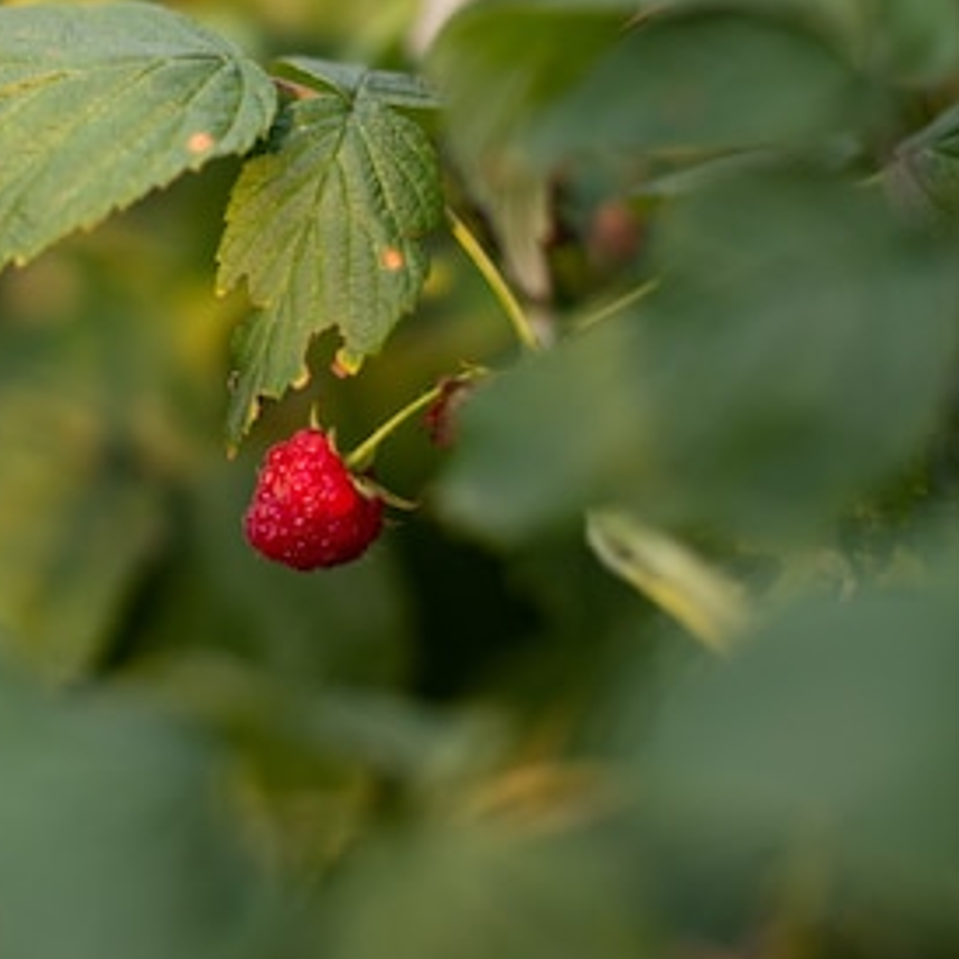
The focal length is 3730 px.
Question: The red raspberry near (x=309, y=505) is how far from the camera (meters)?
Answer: 0.456 meters

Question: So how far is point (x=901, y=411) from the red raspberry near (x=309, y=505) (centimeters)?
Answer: 11.4 centimeters

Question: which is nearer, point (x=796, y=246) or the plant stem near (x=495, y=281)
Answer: point (x=796, y=246)

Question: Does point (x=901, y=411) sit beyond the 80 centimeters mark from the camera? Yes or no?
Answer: no

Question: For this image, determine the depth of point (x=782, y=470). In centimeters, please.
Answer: 35.6 centimeters

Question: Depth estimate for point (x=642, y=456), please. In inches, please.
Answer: 14.2 inches

